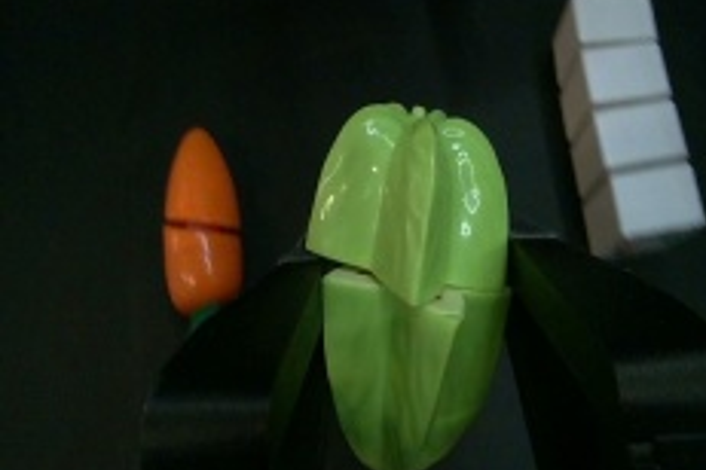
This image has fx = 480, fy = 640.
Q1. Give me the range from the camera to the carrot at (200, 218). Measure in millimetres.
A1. Approximately 214 millimetres.

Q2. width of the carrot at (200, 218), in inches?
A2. 1.3 inches or so.

